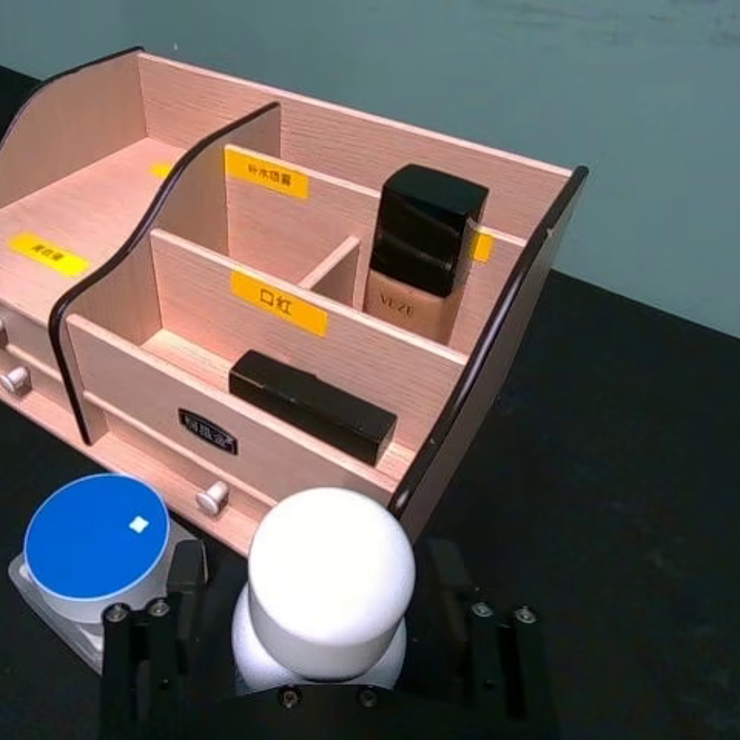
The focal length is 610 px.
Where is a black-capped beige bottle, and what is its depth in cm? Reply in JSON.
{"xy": [415, 285], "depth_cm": 25.7}
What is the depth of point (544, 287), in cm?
44.7
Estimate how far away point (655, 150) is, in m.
0.393
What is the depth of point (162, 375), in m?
0.244
